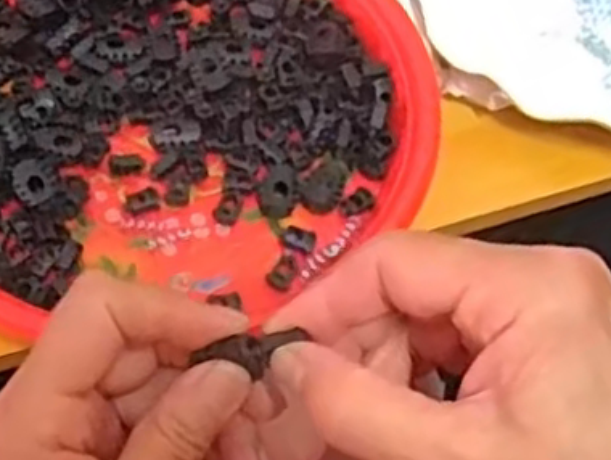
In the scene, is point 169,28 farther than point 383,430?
Yes

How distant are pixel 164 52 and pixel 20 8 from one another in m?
0.071

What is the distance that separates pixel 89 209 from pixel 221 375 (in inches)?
6.54

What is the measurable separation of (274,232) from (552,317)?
19.0 cm

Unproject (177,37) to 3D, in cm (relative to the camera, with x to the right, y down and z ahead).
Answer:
(-6.0, -9.0, 45.3)

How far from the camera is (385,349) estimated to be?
28.2 cm

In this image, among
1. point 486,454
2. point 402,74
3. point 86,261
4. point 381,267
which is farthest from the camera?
point 402,74

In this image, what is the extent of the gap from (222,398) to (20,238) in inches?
6.53

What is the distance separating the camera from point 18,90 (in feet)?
1.417

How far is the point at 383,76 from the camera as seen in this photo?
1.469 feet

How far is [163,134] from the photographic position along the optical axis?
42.4 cm

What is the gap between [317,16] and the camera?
464mm

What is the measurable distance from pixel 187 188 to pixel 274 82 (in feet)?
0.214

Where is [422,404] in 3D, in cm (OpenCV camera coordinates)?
(2.9, 4.4, 24.7)

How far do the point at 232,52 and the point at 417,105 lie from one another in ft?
0.291

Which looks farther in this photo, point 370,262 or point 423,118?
point 423,118

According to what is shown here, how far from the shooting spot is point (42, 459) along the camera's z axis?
244 millimetres

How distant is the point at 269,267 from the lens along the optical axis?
40.1 cm

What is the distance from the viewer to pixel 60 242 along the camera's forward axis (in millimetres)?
395

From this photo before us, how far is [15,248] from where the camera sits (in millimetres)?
390

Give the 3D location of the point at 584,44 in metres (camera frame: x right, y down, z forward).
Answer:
(0.134, -0.089, 0.484)

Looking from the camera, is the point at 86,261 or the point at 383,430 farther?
the point at 86,261

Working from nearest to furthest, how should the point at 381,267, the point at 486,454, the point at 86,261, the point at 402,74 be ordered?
the point at 486,454
the point at 381,267
the point at 86,261
the point at 402,74
